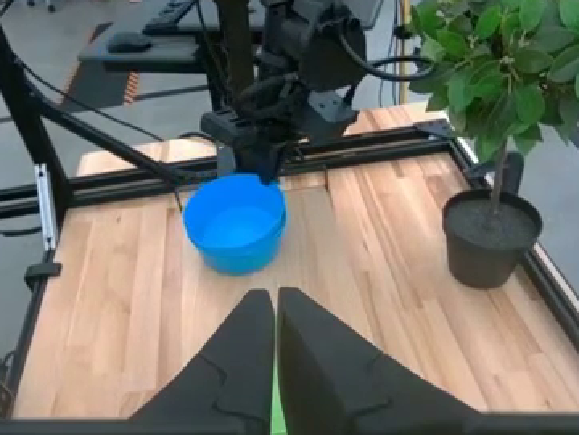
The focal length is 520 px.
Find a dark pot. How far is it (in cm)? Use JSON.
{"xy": [489, 237], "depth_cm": 67.6}
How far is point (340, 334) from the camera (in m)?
0.082
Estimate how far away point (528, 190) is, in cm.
202.9
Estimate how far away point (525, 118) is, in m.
0.479
